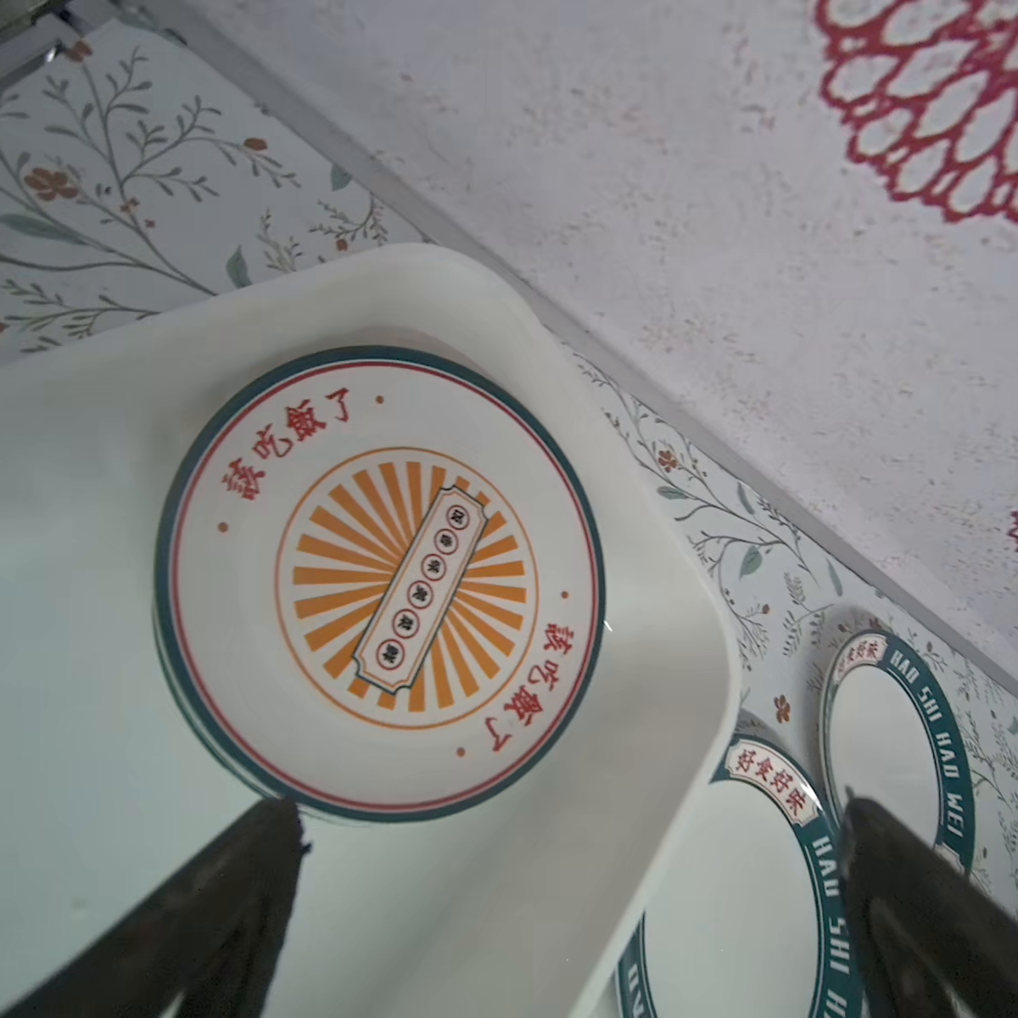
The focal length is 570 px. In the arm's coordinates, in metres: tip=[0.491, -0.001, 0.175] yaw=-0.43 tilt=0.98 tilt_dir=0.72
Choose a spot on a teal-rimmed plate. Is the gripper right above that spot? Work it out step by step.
Teal-rimmed plate: pixel (741, 945)
Going straight down, the gripper lands at: (363, 795)
Error right in the picture ~ 0.222 m
Error up in the picture ~ -0.079 m
Picture right, in the arm's axes = (cos(yaw), sin(yaw)) = (cos(-0.43), sin(-0.43)) = (0.909, -0.417)
Picture up, in the arm's axes = (-sin(yaw), cos(yaw)) = (0.417, 0.909)
Move = error right * picture right + error up * picture up = 0.222 * (0.909, -0.417) + (-0.079) * (0.417, 0.909) = (0.169, -0.164) m
Goal = tip + move = (0.491, -0.001) + (0.169, -0.164) = (0.660, -0.165) m
Length of the move = sqrt(0.169**2 + (-0.164)**2) = 0.235 m
Lined up (within 0.02 m)? 0.235 >= 0.02, so no
